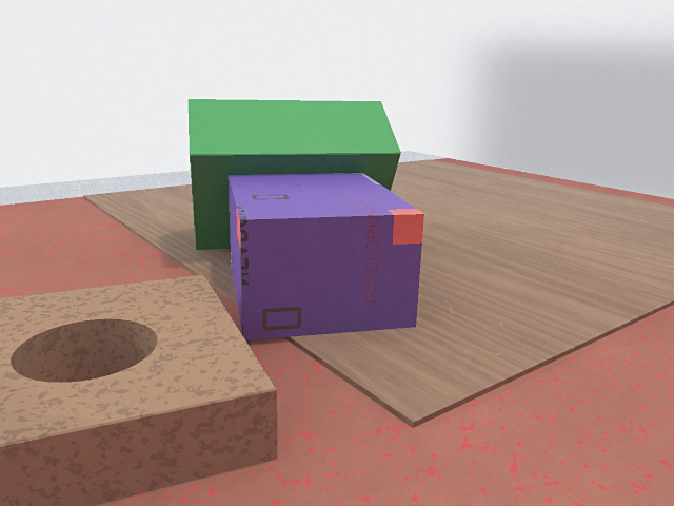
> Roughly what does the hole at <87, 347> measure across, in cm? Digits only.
4.3
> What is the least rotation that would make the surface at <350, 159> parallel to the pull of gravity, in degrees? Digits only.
30
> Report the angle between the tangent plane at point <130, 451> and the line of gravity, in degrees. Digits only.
0
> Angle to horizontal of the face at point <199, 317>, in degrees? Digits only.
0
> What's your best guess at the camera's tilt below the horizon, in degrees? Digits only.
18
